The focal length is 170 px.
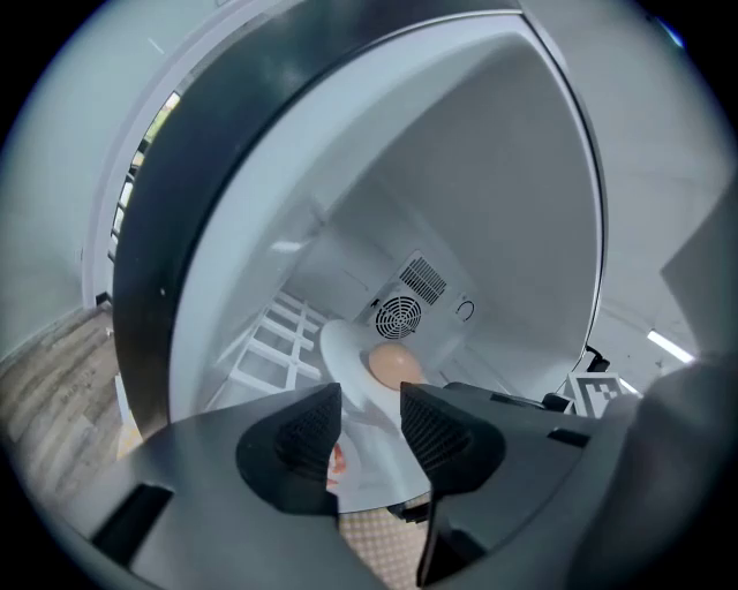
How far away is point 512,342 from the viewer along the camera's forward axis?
0.862ft

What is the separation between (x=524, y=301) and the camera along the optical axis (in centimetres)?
19.2

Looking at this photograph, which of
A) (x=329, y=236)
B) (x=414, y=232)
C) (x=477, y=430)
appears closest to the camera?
(x=477, y=430)

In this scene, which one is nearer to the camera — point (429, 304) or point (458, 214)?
point (458, 214)

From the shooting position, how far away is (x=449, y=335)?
13.56 inches

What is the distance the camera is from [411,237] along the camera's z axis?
249mm

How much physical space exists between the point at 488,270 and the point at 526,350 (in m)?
0.17

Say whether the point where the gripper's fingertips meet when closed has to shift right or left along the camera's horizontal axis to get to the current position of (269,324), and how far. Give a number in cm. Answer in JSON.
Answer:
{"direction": "left", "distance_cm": 8.8}

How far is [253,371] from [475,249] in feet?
1.31

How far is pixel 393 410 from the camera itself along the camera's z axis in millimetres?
133

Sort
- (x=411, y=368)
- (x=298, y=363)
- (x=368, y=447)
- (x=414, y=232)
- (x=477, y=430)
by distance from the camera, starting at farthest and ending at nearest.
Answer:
(x=368, y=447) > (x=414, y=232) > (x=411, y=368) > (x=298, y=363) > (x=477, y=430)

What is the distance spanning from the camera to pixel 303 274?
0.23m

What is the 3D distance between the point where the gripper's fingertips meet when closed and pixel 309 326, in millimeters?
93

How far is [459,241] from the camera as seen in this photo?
209mm

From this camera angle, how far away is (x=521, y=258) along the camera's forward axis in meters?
0.14

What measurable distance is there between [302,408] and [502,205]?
179 millimetres

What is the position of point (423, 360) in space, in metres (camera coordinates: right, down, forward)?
(0.114, 0.136, 0.351)

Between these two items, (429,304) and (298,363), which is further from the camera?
(429,304)

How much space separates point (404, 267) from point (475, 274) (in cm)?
12.1

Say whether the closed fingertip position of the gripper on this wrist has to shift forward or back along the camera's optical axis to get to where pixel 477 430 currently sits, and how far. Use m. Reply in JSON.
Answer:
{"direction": "back", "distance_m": 0.069}

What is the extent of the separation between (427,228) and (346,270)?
5.22 inches

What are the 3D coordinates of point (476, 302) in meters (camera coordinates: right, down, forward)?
(0.220, 0.012, 0.328)

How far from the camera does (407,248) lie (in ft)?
0.83

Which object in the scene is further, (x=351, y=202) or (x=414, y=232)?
(x=414, y=232)

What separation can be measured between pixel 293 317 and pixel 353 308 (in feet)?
0.39

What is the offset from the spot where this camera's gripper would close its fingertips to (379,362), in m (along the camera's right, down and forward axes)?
(0.001, 0.007, 0.044)

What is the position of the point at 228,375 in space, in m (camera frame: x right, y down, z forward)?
(-0.072, 0.040, 0.070)
